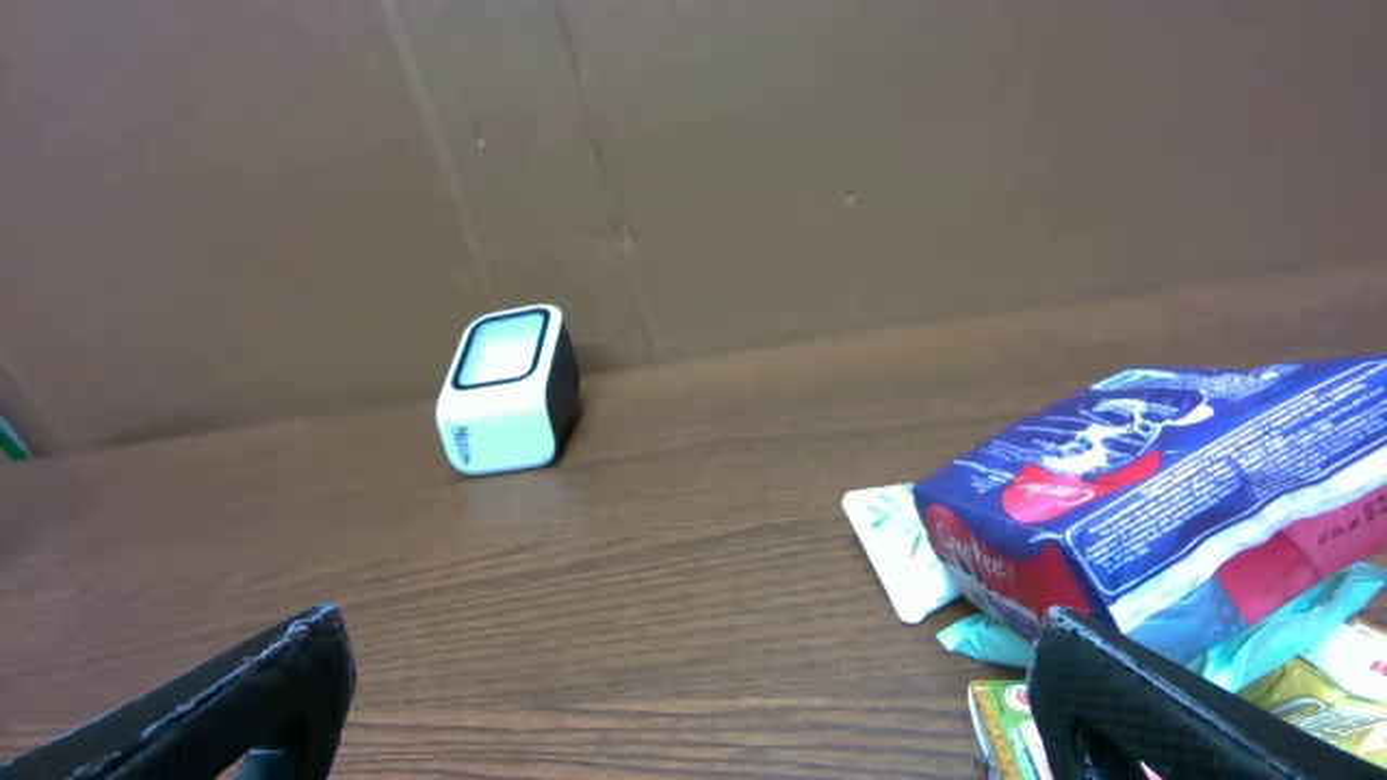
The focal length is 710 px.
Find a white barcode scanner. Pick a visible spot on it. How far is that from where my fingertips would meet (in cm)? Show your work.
Where the fingertips would meet: at (685, 645), depth ≈ 9.5 cm
White barcode scanner: at (506, 388), depth ≈ 52.2 cm
Forward = object depth − fingertip depth = 52.2 − 9.5 = 42.7 cm
Right of the fingertips ≈ -13.4 cm
Down from the fingertips ≈ -3.3 cm
Straight-line distance = √(forward² + right² + down²) = √(42.7² + (-13.4)² + (-3.3)²) = 44.9 cm
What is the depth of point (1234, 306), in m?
0.510
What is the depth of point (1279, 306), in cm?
49.5
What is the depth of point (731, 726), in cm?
29.5
